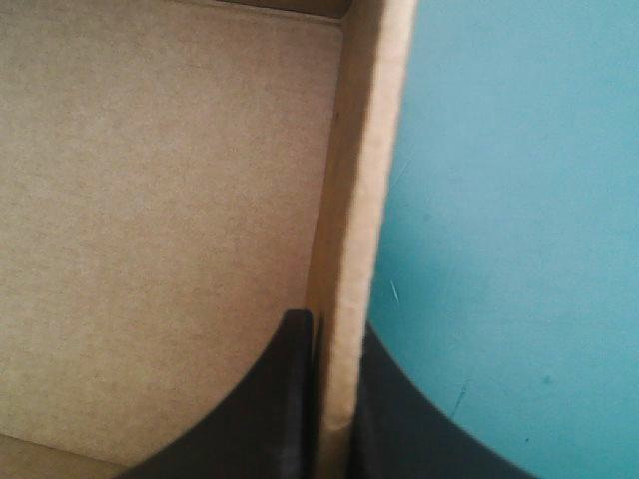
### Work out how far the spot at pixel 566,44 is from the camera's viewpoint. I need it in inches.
9.1 inches or so.

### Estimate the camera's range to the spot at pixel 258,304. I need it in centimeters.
Its depth is about 19.8 centimeters.

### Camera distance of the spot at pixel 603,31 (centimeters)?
It's 22.9 centimeters away.

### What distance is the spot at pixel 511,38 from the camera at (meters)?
About 0.235 meters.

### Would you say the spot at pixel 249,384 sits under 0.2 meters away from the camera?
yes

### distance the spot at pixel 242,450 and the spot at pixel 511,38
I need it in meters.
Straight line: 0.228 meters.

